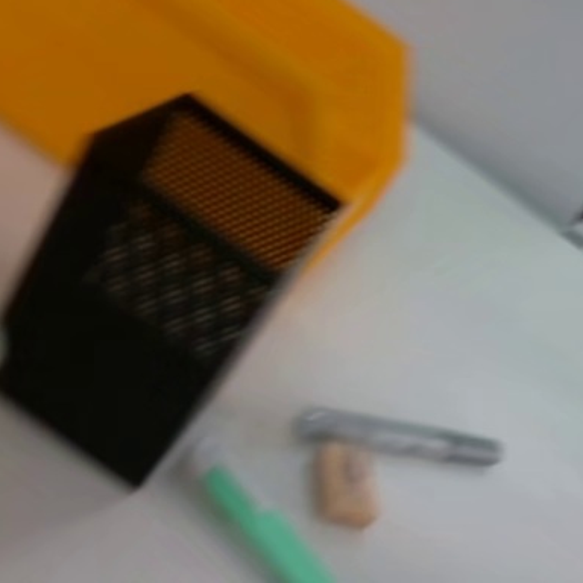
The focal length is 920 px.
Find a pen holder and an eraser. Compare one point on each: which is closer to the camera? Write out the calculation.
Pen holder: pixel (163, 296), depth ≈ 29.1 cm
Eraser: pixel (345, 482), depth ≈ 37.4 cm
Comparison: 29.1 < 37.4
Answer: pen holder
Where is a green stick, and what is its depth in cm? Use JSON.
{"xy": [258, 538], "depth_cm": 33.1}
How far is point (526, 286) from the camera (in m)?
0.65
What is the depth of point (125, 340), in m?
0.30
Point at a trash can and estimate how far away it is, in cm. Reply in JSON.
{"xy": [175, 66], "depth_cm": 40.7}
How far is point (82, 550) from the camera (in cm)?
29.8
